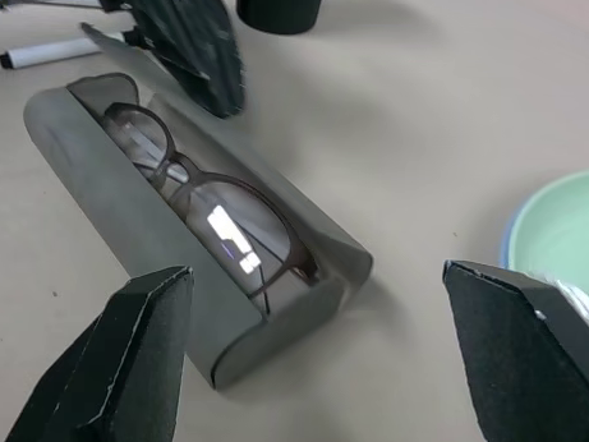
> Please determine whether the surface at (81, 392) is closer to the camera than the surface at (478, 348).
Yep.
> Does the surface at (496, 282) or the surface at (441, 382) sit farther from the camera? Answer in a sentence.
Of the two, the surface at (496, 282) and the surface at (441, 382), the farther is the surface at (441, 382).
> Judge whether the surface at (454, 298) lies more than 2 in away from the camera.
Yep.
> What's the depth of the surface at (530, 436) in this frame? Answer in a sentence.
The camera is separated from the surface at (530, 436) by 2.7 in.
